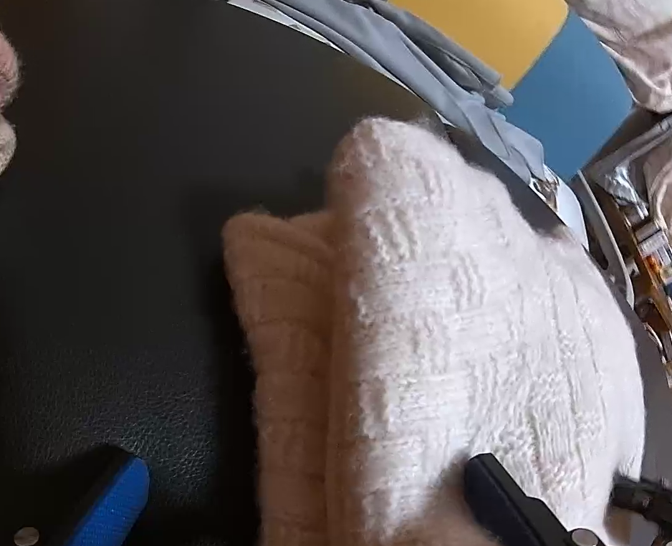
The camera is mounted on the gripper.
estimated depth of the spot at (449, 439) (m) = 0.09
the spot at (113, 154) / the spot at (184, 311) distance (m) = 0.09
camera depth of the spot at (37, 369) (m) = 0.10
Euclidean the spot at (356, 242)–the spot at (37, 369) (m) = 0.11
